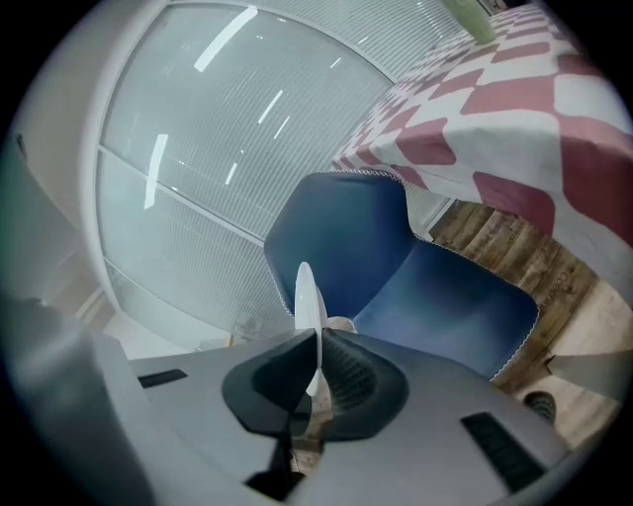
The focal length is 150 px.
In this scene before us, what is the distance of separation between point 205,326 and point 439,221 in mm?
2273

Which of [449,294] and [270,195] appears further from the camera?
[270,195]

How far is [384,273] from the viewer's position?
18.74 inches

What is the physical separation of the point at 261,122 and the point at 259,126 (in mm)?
21

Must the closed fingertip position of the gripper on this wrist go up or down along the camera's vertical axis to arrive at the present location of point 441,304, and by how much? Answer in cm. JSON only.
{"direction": "down", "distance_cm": 7.0}

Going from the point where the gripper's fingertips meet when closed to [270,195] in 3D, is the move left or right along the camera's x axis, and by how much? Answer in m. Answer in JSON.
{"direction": "left", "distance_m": 0.249}

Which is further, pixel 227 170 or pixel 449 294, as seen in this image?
pixel 227 170

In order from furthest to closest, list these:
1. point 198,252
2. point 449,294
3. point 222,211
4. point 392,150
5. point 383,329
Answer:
point 198,252, point 222,211, point 383,329, point 449,294, point 392,150

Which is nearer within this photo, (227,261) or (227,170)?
(227,170)

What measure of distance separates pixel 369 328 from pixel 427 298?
0.213 metres

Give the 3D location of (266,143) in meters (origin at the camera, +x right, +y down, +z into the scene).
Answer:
(-0.255, -0.543, 0.607)

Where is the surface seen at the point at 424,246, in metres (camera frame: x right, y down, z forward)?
(0.343, -0.032, 0.434)

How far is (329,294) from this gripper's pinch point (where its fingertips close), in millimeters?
373

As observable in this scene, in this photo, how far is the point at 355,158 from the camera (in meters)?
0.362

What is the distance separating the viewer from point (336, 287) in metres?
0.467

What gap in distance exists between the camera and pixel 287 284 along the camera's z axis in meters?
0.437

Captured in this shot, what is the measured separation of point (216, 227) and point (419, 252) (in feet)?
3.328

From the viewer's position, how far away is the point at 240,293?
1.060m

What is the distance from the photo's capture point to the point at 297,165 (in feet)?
2.215

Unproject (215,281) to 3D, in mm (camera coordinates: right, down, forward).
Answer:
(-772, 185, 982)

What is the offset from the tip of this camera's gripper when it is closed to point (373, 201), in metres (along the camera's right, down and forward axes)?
(0.150, -0.199, 0.268)

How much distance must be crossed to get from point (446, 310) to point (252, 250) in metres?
0.952

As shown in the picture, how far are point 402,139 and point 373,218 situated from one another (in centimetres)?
23.9

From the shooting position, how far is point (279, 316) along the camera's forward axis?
1237 millimetres

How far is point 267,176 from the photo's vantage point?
68.8 cm

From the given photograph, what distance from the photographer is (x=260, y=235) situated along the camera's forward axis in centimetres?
84.5

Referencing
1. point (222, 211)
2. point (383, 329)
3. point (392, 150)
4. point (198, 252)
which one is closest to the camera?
point (392, 150)
